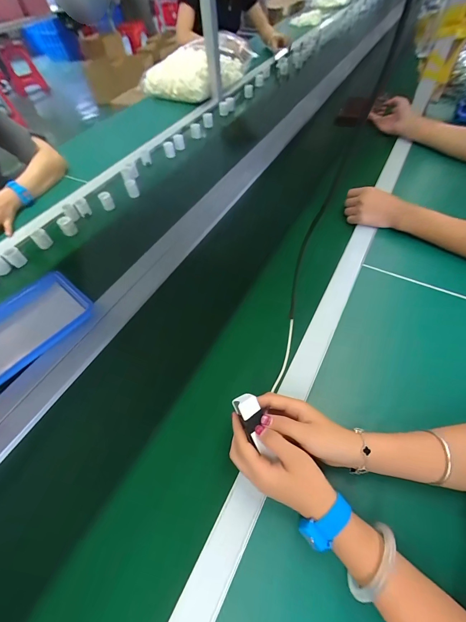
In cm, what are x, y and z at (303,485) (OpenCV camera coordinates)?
(7.4, 18.2, 29.0)

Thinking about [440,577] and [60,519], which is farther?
[60,519]

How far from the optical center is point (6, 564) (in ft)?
1.654

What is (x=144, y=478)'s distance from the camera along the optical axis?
16.16 inches

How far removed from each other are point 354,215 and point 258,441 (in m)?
0.520

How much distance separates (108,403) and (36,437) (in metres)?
0.168

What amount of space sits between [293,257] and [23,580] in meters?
1.148

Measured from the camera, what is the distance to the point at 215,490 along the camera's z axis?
0.414 meters

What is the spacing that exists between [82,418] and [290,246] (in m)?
0.925

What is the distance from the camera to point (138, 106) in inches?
46.02

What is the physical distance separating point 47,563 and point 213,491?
0.417 metres

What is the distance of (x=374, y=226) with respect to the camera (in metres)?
0.601

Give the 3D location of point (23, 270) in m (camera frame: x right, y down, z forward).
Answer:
(-0.484, -0.093, 0.640)

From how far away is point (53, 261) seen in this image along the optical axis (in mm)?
692

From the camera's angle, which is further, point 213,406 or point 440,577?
point 213,406

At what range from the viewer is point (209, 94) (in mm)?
1052

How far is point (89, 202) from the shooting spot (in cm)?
74.2

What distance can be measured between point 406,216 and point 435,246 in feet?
0.277

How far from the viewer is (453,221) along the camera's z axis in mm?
534

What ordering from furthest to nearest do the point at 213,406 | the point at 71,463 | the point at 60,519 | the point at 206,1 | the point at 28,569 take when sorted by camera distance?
1. the point at 206,1
2. the point at 71,463
3. the point at 60,519
4. the point at 28,569
5. the point at 213,406

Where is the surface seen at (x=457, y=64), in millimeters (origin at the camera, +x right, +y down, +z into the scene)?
(636, -697, 783)

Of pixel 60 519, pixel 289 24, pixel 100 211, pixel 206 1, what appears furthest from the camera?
pixel 289 24

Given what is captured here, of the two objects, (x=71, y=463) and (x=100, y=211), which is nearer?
(x=71, y=463)
